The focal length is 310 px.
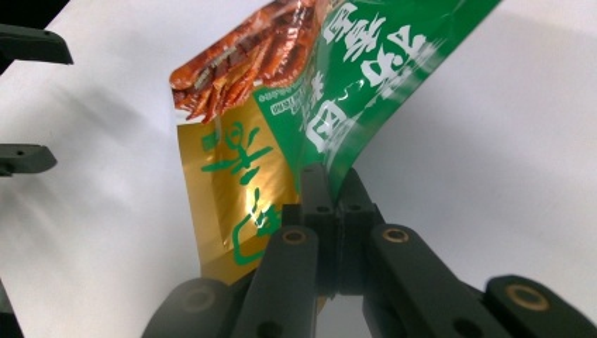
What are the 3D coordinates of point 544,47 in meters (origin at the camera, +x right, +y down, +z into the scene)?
(0.126, -0.062, 0.156)

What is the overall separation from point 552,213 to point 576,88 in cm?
6.3

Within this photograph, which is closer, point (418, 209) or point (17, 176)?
point (418, 209)

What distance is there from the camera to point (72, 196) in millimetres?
241

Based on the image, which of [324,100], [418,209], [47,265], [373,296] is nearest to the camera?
[373,296]

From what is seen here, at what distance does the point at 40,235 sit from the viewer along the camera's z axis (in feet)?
0.787

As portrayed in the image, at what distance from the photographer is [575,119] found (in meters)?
0.141

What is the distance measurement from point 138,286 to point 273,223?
3.91 inches

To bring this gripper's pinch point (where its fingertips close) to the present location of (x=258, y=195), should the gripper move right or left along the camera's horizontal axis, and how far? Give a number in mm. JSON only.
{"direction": "left", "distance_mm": 33}

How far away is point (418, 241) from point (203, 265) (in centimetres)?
14.6

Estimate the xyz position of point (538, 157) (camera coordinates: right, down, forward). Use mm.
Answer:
(112, -5, 141)

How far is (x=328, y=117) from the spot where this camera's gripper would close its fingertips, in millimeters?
26

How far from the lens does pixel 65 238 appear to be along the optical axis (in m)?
0.229

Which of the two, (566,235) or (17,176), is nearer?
(566,235)

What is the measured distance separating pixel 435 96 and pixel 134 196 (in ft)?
0.683

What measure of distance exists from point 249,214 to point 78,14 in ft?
1.038

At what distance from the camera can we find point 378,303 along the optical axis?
70 millimetres

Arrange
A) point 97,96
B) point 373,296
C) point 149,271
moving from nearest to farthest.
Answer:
1. point 373,296
2. point 149,271
3. point 97,96

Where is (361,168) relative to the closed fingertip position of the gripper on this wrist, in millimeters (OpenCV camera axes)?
(26, -7, 56)

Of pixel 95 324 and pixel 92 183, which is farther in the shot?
pixel 92 183

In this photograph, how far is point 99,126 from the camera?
25.8cm

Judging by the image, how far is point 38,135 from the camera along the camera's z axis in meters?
0.282

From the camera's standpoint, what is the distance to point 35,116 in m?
0.295

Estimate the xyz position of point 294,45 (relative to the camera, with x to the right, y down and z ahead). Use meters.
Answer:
(-0.002, -0.084, 0.209)

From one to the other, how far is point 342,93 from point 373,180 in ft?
0.245

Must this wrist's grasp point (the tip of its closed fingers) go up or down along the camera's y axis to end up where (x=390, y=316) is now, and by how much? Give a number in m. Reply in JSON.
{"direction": "down", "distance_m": 0.025}

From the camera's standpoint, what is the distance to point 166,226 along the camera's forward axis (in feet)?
0.659
